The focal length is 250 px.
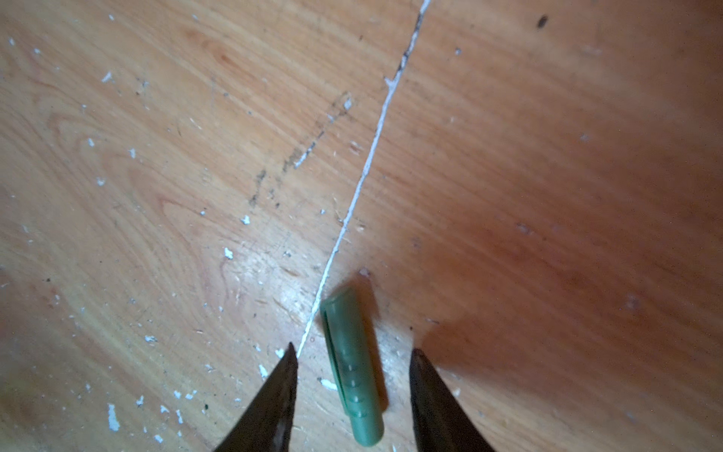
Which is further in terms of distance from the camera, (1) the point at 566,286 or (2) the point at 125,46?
(2) the point at 125,46

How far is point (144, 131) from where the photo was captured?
0.115m

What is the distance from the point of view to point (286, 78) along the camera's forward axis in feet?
0.308

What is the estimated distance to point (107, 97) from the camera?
11.8 cm

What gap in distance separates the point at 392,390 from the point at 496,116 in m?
0.103

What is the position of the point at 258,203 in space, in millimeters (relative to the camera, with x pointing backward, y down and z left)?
(-106, -6, 40)

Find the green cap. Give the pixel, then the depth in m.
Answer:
[352,364], 0.098 m

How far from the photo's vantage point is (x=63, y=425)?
17.9 centimetres

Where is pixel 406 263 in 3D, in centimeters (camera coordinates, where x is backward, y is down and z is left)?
(-9.4, 1.5, -2.0)

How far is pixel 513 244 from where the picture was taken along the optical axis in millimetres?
84

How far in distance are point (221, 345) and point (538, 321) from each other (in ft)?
0.450

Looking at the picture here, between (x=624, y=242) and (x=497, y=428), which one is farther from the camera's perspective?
(x=497, y=428)

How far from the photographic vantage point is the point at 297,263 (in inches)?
4.18

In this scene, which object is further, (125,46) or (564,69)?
(125,46)

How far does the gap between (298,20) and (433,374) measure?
120 millimetres

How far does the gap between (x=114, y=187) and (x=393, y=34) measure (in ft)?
0.479

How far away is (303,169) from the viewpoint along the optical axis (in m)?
0.098

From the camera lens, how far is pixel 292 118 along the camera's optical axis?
0.096m
